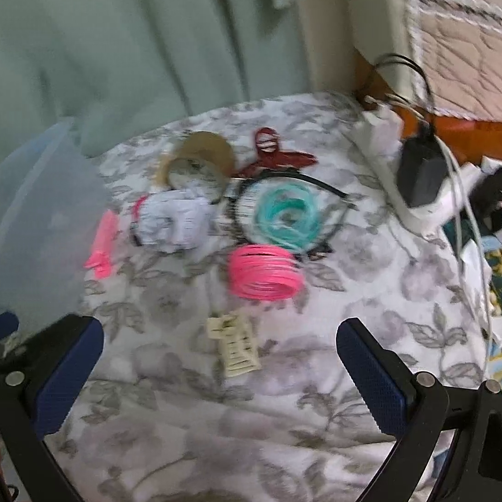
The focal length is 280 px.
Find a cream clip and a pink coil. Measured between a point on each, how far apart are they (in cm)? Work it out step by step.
Cream clip: at (234, 346), depth ~ 23.5 cm
Pink coil: at (264, 272), depth ~ 23.3 cm
Gap in the image plane ~ 7.1 cm
Depth gap = 23.5 - 23.3 = 0.2 cm
Distance = sqrt(gap in the image plane**2 + depth gap**2) = sqrt(7.1**2 + 0.2**2) = 7.1 cm
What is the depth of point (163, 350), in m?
0.268
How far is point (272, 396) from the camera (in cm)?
20.8
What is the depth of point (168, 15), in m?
0.335
